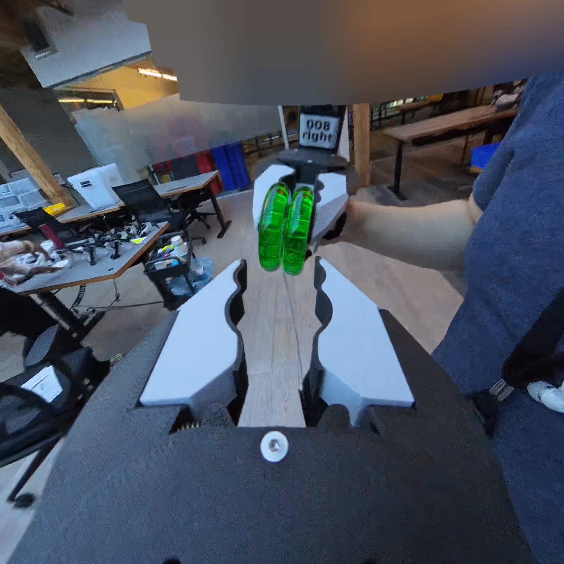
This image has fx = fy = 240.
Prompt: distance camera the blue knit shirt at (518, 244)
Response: That's 16 centimeters.

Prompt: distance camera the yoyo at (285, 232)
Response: That's 15 centimeters.

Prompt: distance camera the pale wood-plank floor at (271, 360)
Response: That's 158 centimeters.

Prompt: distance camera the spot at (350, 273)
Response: That's 211 centimeters.

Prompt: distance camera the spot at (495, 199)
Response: That's 19 centimeters.

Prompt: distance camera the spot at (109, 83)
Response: That's 405 centimeters.

